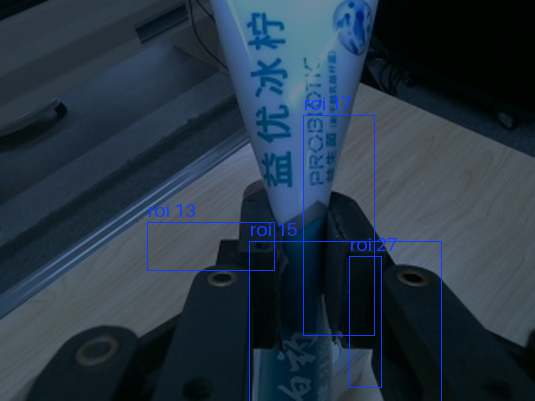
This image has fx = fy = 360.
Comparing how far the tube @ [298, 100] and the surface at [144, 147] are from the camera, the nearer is the tube @ [298, 100].
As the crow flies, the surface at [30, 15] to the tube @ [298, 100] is one hundred twenty-eight centimetres.
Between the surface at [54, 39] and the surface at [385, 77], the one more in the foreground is the surface at [54, 39].
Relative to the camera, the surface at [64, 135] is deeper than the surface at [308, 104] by one hundred forty-nine centimetres.
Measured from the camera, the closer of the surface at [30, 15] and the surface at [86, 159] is the surface at [30, 15].
